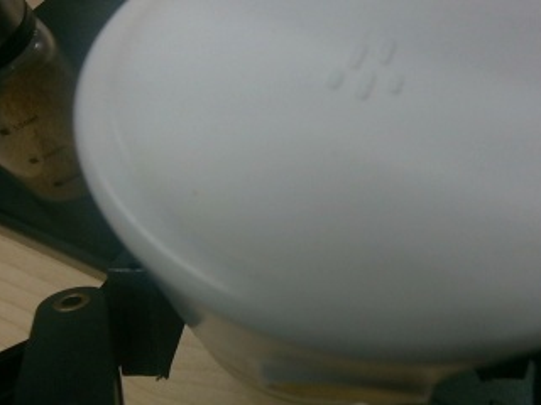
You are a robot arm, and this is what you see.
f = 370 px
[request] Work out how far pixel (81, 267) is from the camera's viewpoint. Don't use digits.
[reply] one hundred eighty-six millimetres
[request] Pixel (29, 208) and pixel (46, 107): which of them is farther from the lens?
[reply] pixel (29, 208)
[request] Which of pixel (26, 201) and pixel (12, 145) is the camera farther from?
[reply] pixel (26, 201)
